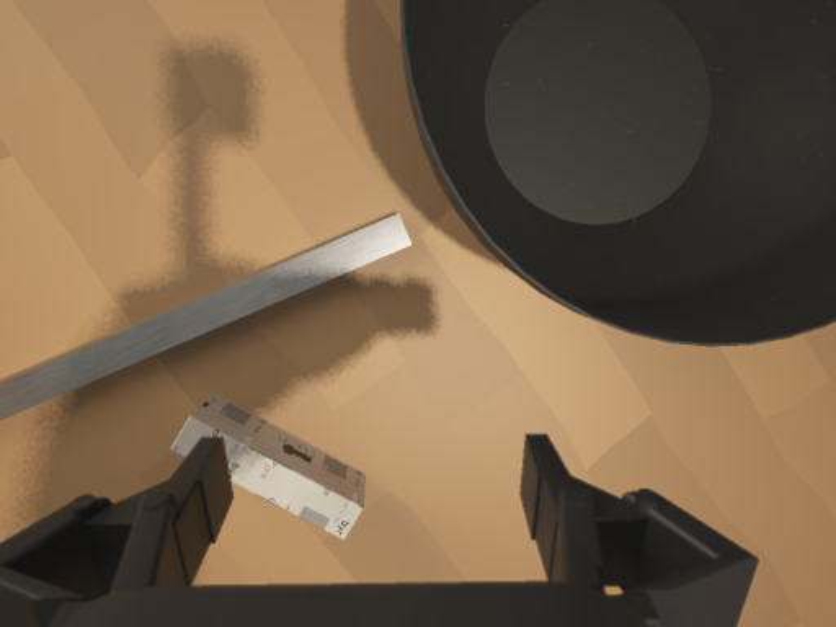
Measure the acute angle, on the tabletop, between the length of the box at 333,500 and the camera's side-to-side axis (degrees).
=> 31
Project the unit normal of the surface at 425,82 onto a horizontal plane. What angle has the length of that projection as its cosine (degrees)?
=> 23
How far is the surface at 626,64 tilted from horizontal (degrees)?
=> 0
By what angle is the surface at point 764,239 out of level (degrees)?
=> 63
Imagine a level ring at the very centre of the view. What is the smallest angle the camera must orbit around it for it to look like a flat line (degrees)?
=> 83
